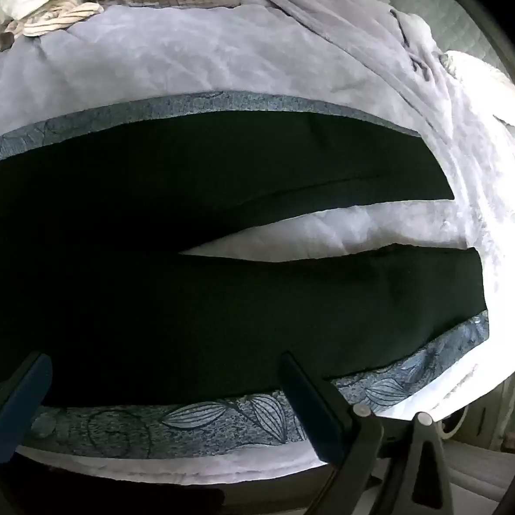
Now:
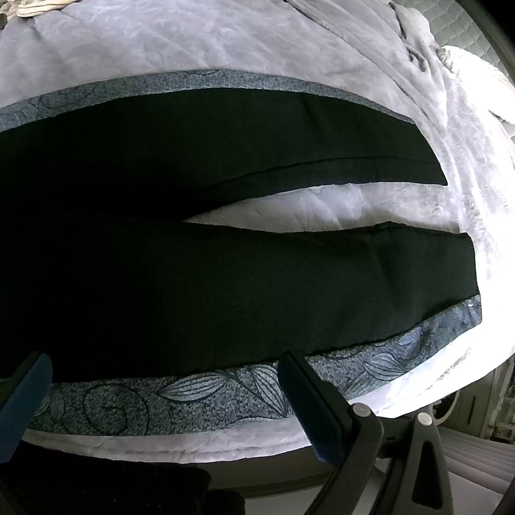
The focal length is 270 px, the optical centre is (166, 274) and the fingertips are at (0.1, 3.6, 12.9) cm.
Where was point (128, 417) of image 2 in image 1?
[131, 442]
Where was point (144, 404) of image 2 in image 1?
[146, 430]
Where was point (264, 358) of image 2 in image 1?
[263, 388]
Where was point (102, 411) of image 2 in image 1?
[106, 436]
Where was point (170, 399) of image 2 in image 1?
[171, 425]
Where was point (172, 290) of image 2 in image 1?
[174, 321]
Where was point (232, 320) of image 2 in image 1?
[233, 351]
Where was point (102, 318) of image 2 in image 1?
[107, 349]
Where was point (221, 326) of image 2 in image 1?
[222, 358]
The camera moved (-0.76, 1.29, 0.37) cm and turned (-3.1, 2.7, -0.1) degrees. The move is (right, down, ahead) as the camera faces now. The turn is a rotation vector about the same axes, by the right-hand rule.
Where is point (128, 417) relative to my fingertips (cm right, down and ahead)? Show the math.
Match in image 1: (131, 442)
Lens distortion: too large to triangulate
Estimated depth ≈ 18.1 cm
Right of the camera ≈ -2.9 cm
Down from the camera ≈ 10.7 cm
Offset = (right, down, depth) − fingertips = (-2.9, 10.7, 18.1) − (0.1, 3.6, 12.9) = (-3.0, 7.1, 5.2) cm
Is that point where the fingertips would close? no
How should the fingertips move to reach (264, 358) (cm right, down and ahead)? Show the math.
Match in image 1: (263, 388)
Lens distortion: too large to triangulate
Estimated depth ≈ 17.9 cm
Right of the camera ≈ 7.0 cm
Down from the camera ≈ 6.1 cm
Offset = (right, down, depth) − fingertips = (7.0, 6.1, 17.9) − (0.1, 3.6, 12.9) = (6.9, 2.5, 5.0) cm
Is that point where the fingertips would close? no
